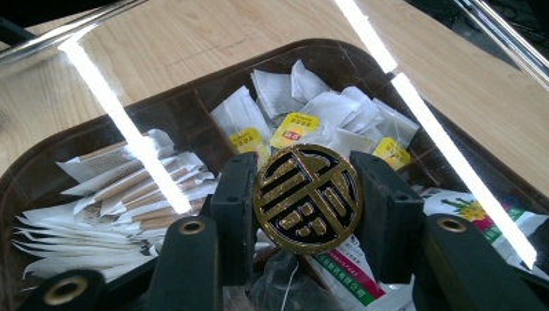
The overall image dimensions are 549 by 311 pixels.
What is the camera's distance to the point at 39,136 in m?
0.26

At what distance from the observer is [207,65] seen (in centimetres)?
31.4

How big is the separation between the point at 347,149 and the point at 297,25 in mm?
222

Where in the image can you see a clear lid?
(90, 19)

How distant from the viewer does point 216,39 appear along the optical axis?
33.9 centimetres

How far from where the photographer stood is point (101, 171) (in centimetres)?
19.0

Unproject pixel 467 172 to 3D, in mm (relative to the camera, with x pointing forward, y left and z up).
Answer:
(190, -124, -11)

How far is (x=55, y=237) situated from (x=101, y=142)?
6.2 cm

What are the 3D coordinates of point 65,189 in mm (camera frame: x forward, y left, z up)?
(189, 132, -21)

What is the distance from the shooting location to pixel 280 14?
369 mm

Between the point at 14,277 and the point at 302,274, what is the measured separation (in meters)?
0.14

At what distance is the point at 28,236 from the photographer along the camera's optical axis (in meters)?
0.16

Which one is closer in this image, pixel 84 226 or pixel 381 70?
pixel 84 226

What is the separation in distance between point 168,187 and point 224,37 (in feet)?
0.71

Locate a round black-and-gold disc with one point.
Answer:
(307, 198)

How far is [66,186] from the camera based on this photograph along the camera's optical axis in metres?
0.19

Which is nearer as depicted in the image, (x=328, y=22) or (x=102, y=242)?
(x=102, y=242)

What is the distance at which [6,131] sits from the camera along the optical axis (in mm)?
262
